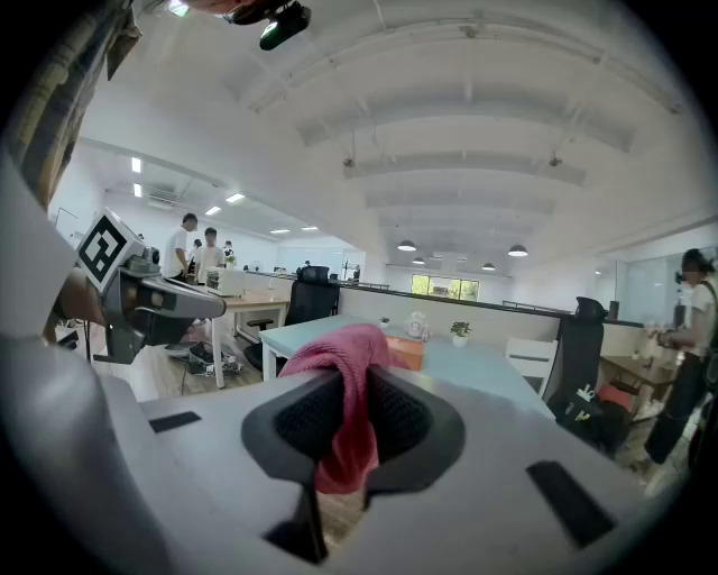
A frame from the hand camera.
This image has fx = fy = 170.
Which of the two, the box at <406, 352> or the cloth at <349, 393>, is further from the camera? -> box
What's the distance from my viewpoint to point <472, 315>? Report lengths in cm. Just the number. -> 103.0
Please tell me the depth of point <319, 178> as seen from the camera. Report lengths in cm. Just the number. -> 334.3
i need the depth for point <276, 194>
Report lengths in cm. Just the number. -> 273.6
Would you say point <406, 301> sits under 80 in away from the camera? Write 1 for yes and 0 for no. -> 1
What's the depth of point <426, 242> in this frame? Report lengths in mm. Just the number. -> 6072
